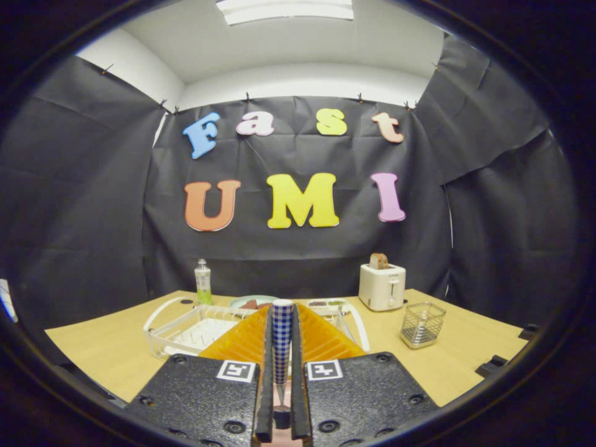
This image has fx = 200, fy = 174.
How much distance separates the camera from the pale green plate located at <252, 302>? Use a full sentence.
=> The pale green plate located at <252, 302> lies at roughly 25.9 inches from the camera.
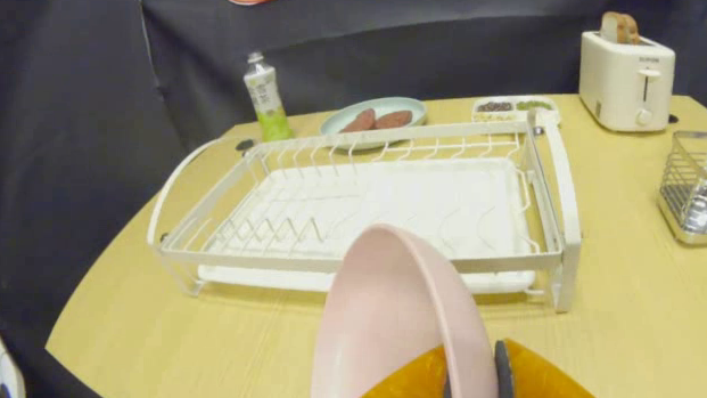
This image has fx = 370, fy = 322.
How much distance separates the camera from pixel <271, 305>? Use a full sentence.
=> Pixel <271, 305> lies at roughly 14.5 inches from the camera.
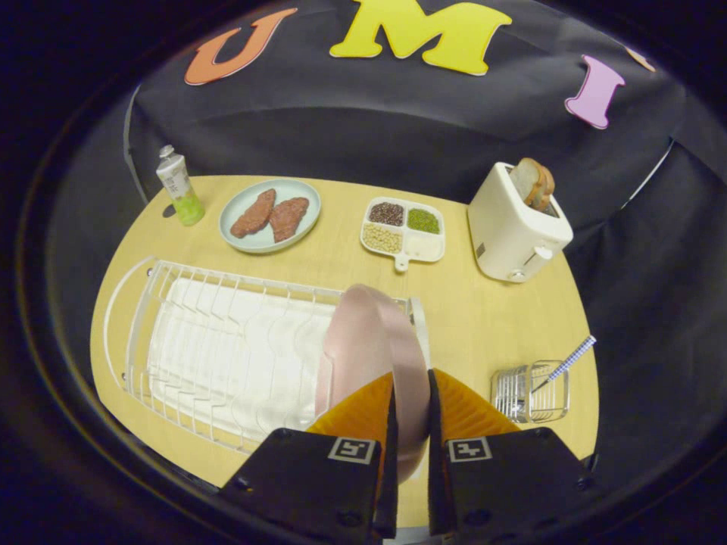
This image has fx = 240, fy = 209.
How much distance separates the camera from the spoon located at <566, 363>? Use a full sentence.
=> The spoon located at <566, 363> lies at roughly 7.6 inches from the camera.
